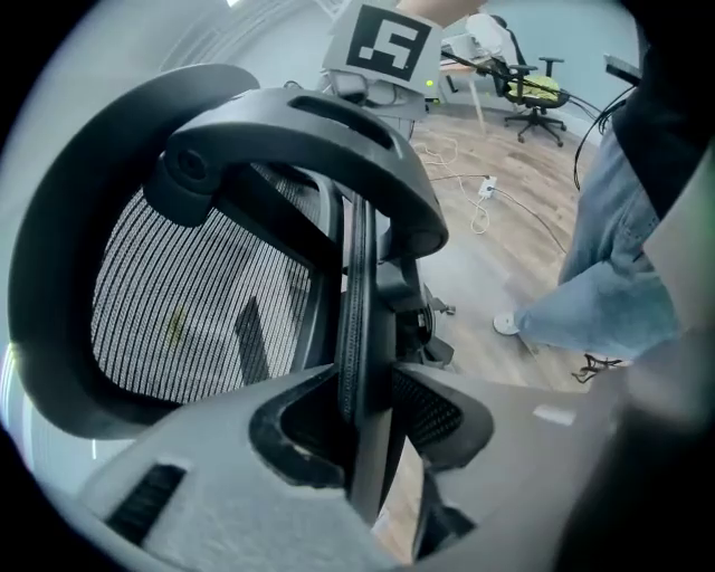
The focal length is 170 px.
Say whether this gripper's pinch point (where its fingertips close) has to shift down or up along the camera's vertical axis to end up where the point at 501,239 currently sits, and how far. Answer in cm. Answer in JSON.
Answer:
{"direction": "up", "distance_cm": 34.0}

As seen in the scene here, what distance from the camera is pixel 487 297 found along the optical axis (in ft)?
2.73

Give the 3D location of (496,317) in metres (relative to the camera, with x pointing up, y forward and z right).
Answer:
(-0.184, 0.764, 0.742)

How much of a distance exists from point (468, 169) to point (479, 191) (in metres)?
0.33

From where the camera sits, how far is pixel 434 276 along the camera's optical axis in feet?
3.52

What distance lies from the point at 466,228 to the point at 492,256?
282 mm

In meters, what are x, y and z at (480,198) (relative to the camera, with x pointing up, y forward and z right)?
(0.650, 1.033, 0.911)

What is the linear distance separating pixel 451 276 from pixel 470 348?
0.45m

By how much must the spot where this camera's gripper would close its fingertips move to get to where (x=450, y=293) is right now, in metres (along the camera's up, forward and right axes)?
(-0.003, 0.862, 0.553)

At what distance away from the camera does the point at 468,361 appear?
30.52 inches

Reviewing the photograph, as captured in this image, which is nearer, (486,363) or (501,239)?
(486,363)

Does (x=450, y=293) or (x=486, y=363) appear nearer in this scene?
(x=486, y=363)

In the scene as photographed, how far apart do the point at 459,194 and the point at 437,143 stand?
1.00 meters

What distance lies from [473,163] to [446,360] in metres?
1.67

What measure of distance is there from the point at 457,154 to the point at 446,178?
1.240 ft

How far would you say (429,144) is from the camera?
160.1cm

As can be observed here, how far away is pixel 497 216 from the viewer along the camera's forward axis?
0.93 meters

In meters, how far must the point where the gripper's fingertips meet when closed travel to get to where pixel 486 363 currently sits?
0.97

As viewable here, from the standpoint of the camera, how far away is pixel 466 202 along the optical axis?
3.625 ft

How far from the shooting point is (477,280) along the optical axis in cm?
89.8

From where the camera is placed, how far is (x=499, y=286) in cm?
81.0

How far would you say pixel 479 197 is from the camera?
1.04m

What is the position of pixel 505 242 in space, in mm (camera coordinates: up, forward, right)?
(261, 856, 917)
